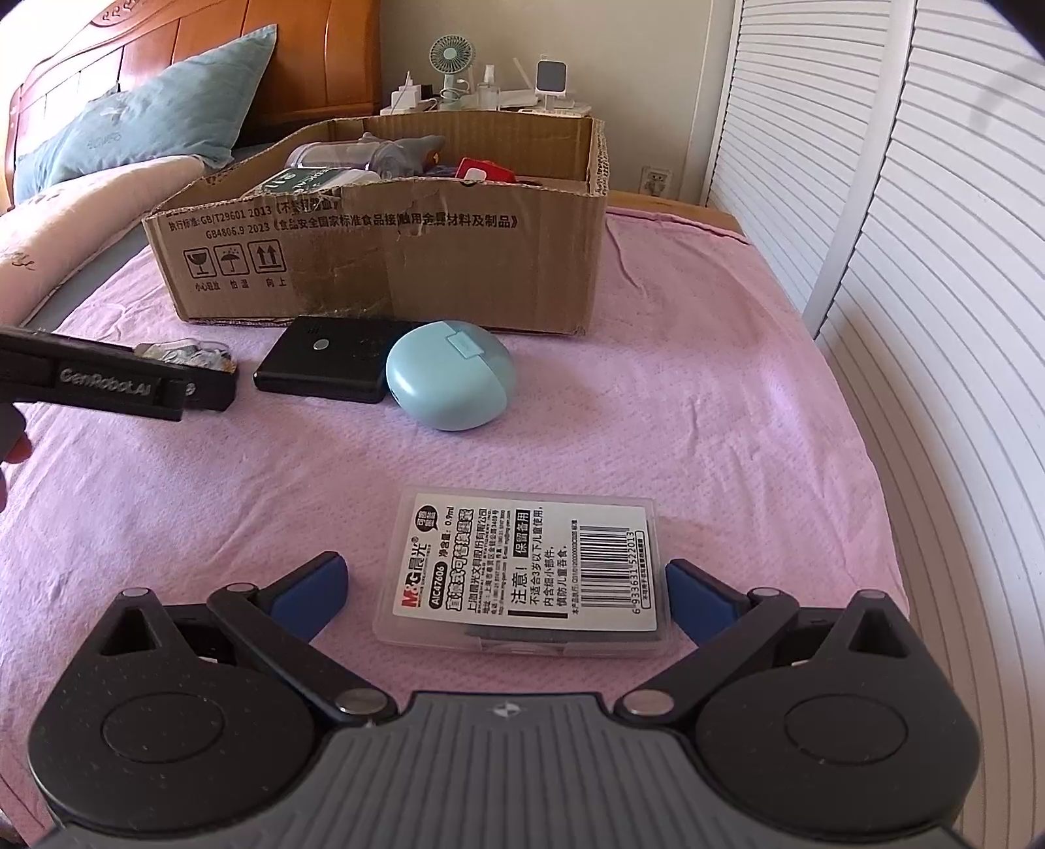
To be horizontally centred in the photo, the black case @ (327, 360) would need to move right.
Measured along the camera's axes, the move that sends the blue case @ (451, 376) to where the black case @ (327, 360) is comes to 61 mm to the left, 13 mm up and 24 mm forward.
